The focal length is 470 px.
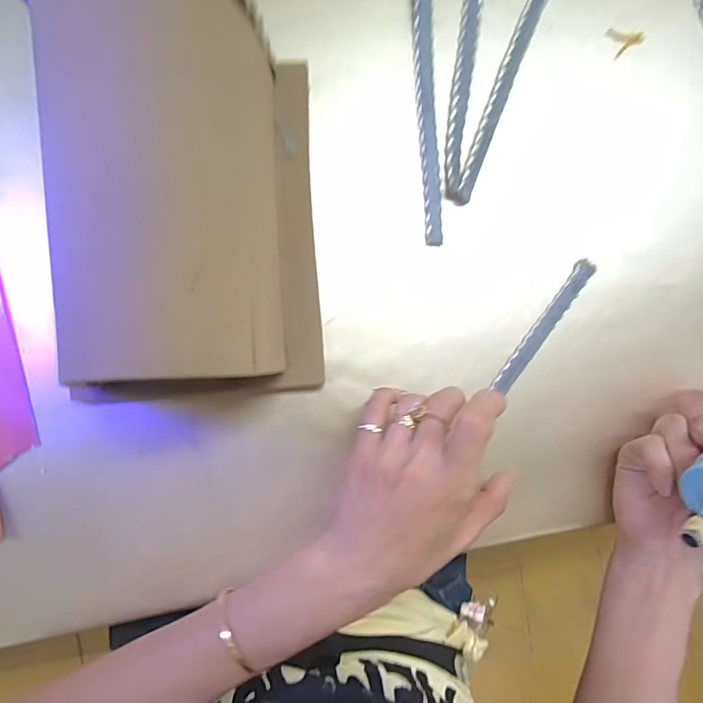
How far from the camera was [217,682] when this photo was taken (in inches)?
9.28

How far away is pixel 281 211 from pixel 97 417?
17.8 cm

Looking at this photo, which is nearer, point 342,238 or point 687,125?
point 342,238

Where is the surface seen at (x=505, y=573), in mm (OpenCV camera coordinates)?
(353, 513, 1044)

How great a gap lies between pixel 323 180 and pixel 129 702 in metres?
0.328

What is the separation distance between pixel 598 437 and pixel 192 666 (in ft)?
0.981

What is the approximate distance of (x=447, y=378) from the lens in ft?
1.072

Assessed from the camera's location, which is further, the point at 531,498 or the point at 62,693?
the point at 531,498

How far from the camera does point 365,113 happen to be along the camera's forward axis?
336mm

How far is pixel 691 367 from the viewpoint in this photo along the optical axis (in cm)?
34.3

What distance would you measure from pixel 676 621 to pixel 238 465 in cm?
30.1

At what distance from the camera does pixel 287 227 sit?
30.8cm

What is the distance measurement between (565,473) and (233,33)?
0.334 metres

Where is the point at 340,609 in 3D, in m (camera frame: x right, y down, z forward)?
(-0.006, 0.142, 0.246)

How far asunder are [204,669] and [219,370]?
0.521ft

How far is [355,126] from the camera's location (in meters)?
0.335

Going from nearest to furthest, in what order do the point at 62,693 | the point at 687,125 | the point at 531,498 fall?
1. the point at 62,693
2. the point at 531,498
3. the point at 687,125

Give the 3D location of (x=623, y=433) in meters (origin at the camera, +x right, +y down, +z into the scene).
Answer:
(0.196, 0.061, 0.337)

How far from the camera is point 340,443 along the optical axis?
314mm

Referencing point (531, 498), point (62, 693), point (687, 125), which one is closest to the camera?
point (62, 693)

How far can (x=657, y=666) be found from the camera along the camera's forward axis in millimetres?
291

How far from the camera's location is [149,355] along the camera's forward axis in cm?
23.0

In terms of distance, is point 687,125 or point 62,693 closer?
point 62,693
